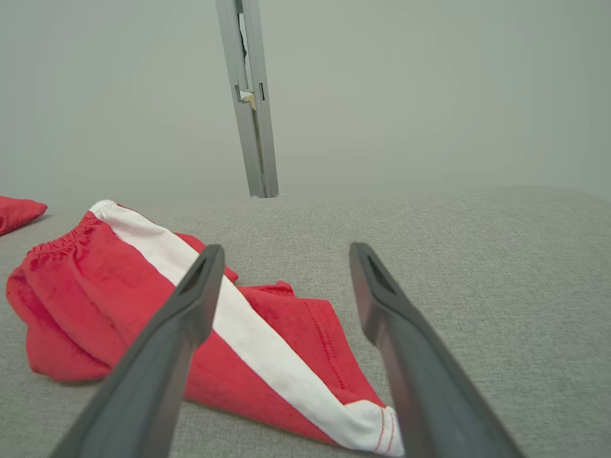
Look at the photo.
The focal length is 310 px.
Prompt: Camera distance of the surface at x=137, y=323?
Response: In camera coordinates, the surface at x=137, y=323 has a depth of 20.0 cm.

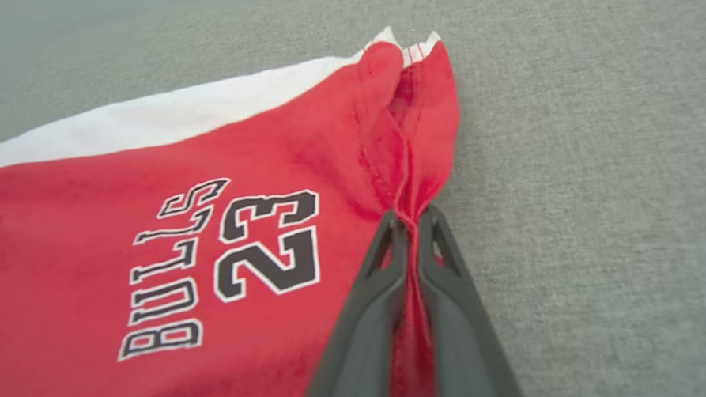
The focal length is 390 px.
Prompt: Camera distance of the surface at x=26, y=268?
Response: In camera coordinates, the surface at x=26, y=268 has a depth of 14.9 cm.

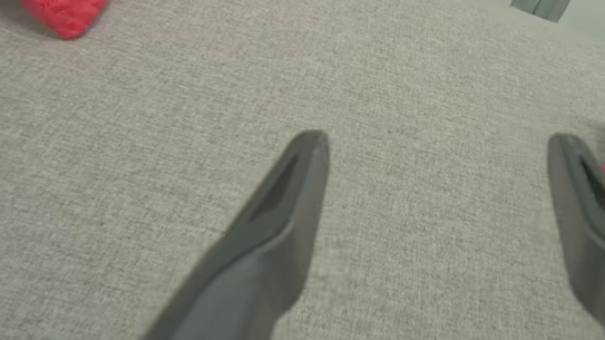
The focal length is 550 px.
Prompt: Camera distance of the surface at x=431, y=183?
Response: In camera coordinates, the surface at x=431, y=183 has a depth of 23.9 cm.

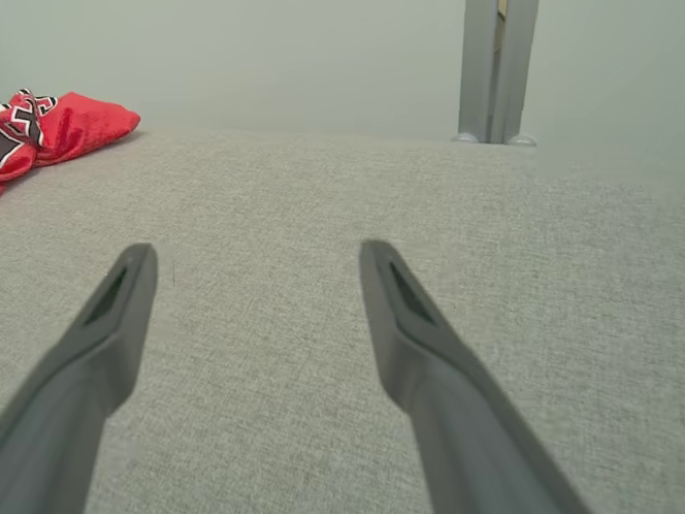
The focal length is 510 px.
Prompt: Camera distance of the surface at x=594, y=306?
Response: In camera coordinates, the surface at x=594, y=306 has a depth of 25.9 cm.

